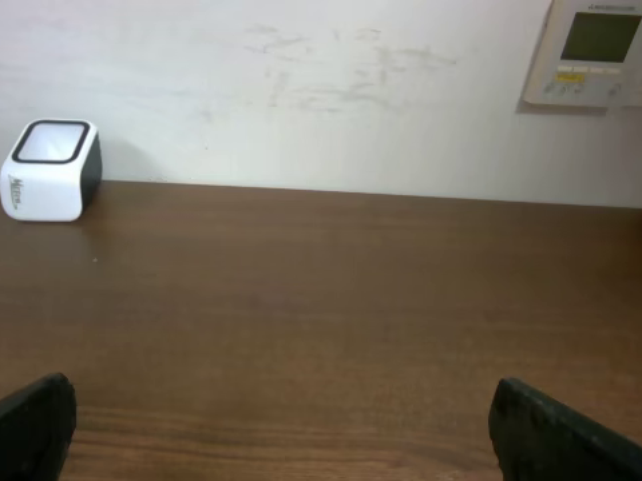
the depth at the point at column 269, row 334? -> The depth is 358 mm.
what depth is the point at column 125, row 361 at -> It's about 313 mm away.
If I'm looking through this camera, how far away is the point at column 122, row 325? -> Approximately 347 mm.
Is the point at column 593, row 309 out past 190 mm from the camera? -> Yes
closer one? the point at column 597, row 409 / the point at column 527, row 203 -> Going with the point at column 597, row 409.
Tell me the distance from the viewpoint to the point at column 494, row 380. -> It's 344 mm away.
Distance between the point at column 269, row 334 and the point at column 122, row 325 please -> Around 123 mm, point to point.
